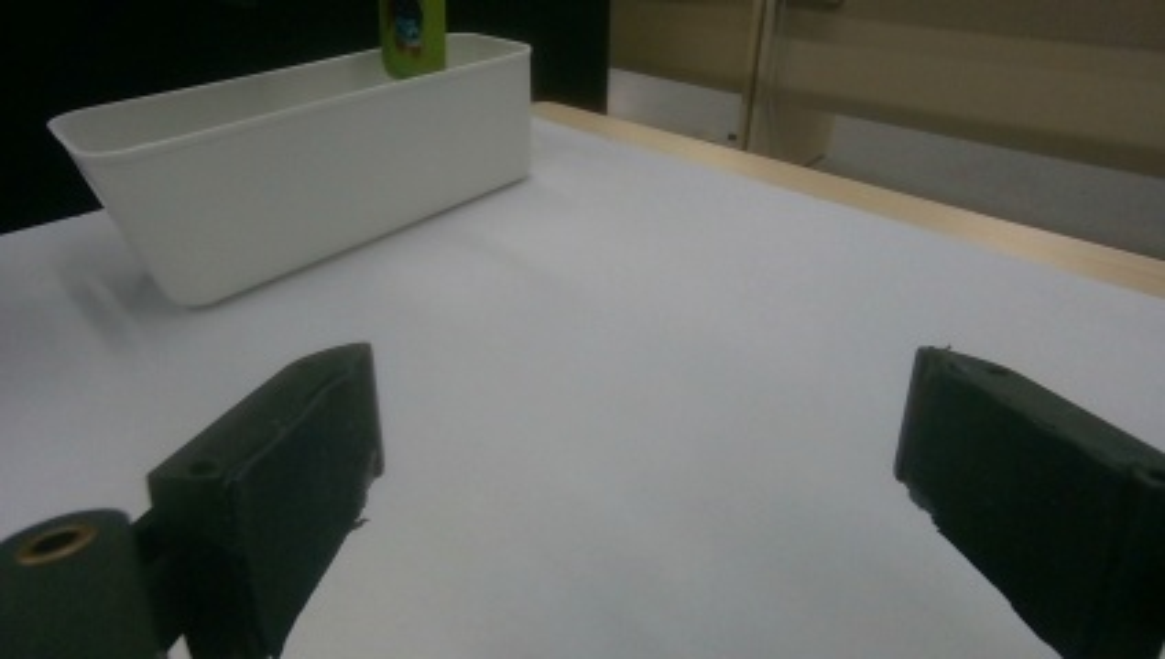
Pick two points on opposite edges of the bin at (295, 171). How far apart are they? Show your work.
True span ≈ 26.0 cm
Edges: (111, 218), (528, 69)
Span in the image = √((528 − 111)² + (218 − 69)²) = 443 px
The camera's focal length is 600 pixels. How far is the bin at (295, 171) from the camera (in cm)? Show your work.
Depth = focal length × true span ÷ span in the image = 600 × 26.0 ÷ 443 = 35.2 cm
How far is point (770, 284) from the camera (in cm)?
34.4
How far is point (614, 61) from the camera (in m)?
2.042
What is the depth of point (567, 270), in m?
0.361
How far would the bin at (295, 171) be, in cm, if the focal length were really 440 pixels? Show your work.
Depth = focal length × true span ÷ span in the image = 440 × 26.0 ÷ 443 = 25.8 cm
